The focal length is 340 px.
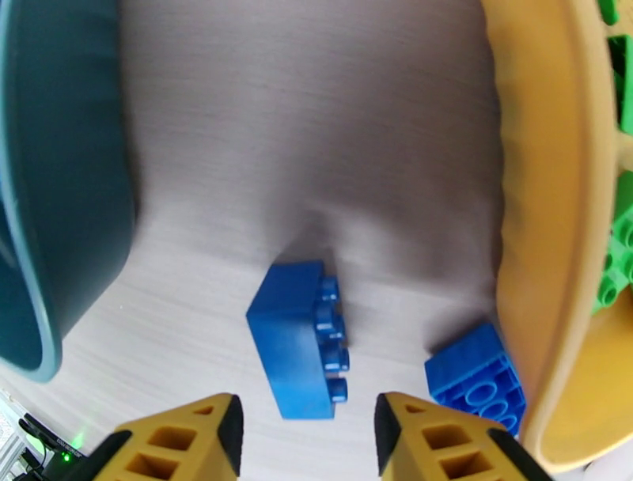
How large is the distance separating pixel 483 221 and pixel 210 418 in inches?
3.96

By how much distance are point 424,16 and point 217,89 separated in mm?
70

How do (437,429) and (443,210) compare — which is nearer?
(437,429)

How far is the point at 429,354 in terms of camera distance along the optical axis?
0.125 metres

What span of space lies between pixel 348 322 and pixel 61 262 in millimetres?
100

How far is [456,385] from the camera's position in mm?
109

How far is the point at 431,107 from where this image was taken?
0.089 m

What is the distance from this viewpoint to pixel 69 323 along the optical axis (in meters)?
0.074

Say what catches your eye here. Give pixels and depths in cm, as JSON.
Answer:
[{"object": "yellow plastic bin", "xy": [539, 237], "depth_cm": 6.1}]

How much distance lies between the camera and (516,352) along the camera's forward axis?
2.93 inches

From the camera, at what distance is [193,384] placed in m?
0.152

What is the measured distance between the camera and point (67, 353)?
167 millimetres

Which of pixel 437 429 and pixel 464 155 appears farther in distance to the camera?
pixel 464 155

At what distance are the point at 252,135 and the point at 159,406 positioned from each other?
0.166m

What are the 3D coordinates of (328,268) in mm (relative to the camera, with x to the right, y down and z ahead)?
(5, 8, 116)

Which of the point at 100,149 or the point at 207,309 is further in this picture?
the point at 207,309

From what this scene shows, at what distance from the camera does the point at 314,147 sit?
100 millimetres

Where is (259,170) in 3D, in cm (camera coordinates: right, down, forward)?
(-1.7, -2.4, 10.5)
